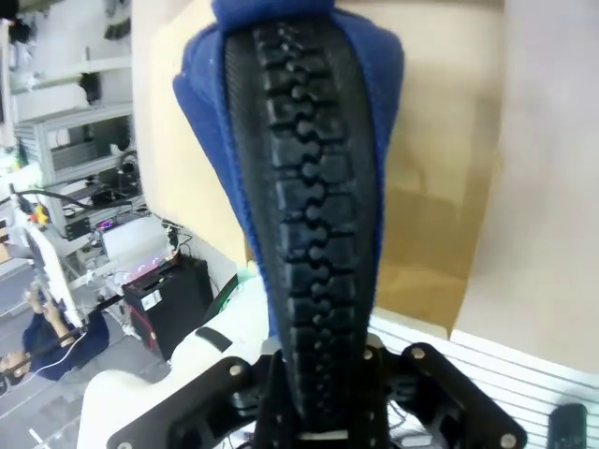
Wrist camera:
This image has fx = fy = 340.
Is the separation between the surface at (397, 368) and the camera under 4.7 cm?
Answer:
no
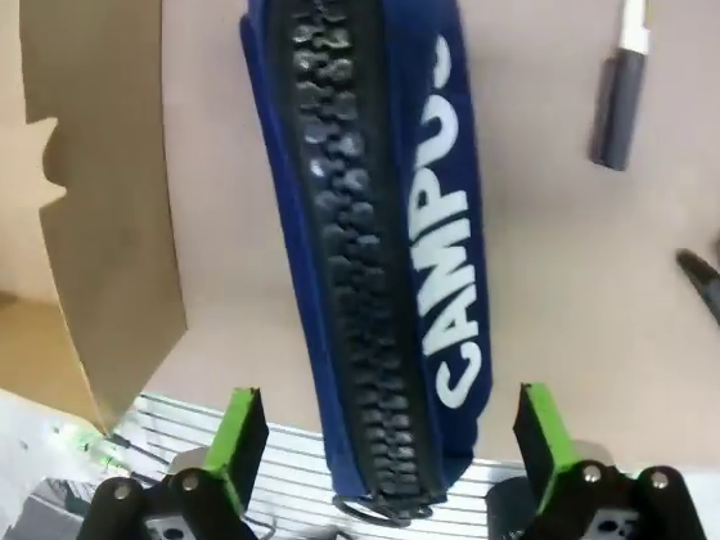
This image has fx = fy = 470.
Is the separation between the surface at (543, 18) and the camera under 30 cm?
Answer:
yes
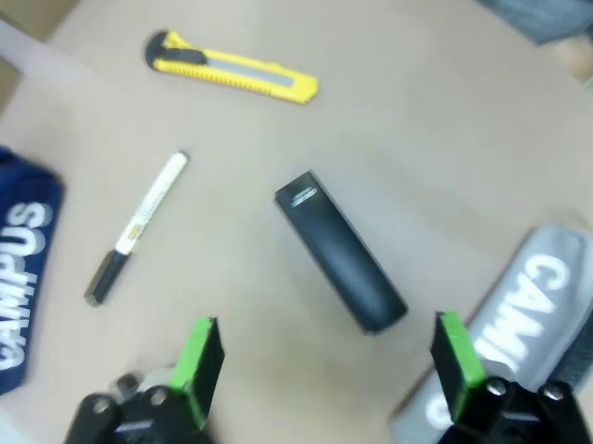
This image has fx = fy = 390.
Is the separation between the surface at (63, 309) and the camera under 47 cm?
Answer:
yes
